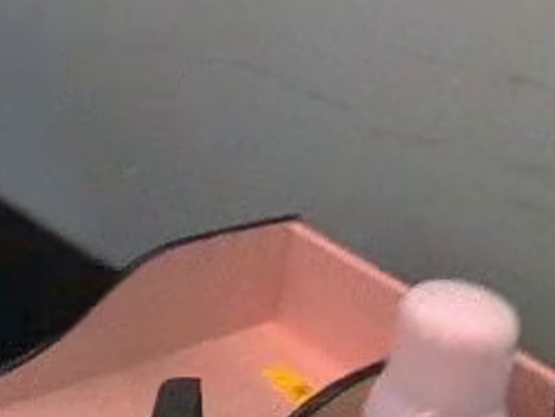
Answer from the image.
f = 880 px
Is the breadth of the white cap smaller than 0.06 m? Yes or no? yes
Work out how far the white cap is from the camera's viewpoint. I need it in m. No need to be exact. 0.24 m
